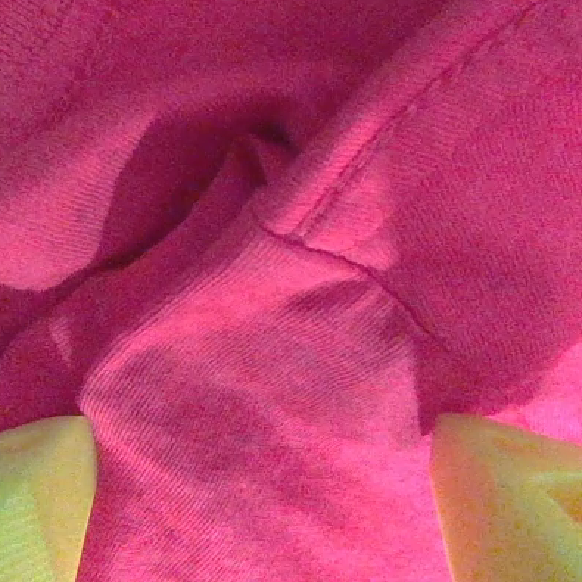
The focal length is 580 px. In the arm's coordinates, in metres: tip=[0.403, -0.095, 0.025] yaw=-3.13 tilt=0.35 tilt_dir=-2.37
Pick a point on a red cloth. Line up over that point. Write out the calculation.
Red cloth: pixel (261, 173)
Spot straight below the gripper: (261, 446)
Error right in the image ~ 0.002 m
Error up in the image ~ 0.044 m
Image right, in the arm's axes = (cos(yaw), sin(yaw)) = (cos(-3.13), sin(-3.13)) = (-1.000, -0.012)
Image up, in the arm's axes = (-sin(yaw), cos(yaw)) = (0.012, -1.000)
Move = error right * image right + error up * image up = 0.002 * (-1.000, -0.012) + 0.044 * (0.012, -1.000) = (-0.001, -0.044) m
Goal = tip + move = (0.403, -0.095) + (-0.001, -0.044) = (0.402, -0.139) m
Distance to move = sqrt((-0.001)**2 + (-0.044)**2) = 0.044 m
Lined up before the move (within 0.02 m)? 0.044 >= 0.02, so no
